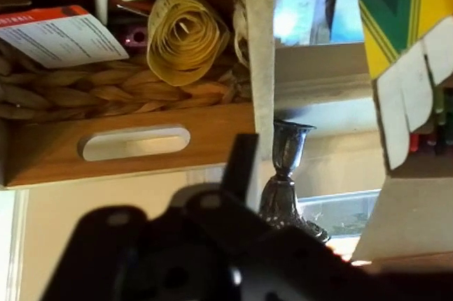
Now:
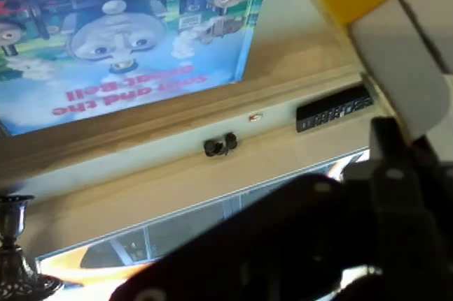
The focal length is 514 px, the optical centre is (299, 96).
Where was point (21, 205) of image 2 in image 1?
[304, 133]
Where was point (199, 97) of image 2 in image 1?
out of view
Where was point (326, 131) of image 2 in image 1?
out of view
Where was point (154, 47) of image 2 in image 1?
out of view
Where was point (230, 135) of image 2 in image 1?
out of view
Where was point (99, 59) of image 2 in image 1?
out of view
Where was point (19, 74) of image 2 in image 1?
out of view
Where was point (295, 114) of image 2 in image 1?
out of view
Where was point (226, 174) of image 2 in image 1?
out of view
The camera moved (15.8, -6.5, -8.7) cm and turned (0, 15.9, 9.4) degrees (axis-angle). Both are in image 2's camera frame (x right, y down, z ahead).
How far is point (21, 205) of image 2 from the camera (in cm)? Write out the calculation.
In image 1: (304, 133)
Lens distortion: small
With the camera's turn undone = (304, 133) rotated by (0, -15.9, -9.4) degrees = (165, 145)
Shift in x = 165 - 21 = 144 px
Pixels from centre = 165 - 299 = -134 px
Depth = (focal length * move right - pixels from centre * move ahead) / shift = (514 * 15.8 - (-134) * (-8.7)) / 144 = (8121.2 - 1165.8) / 144 = 6955.4 / 144 = 48.3 cm
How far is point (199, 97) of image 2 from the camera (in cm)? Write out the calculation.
In image 1: out of view, so can't triangulate
Depth by eye ≈ 56.2 cm
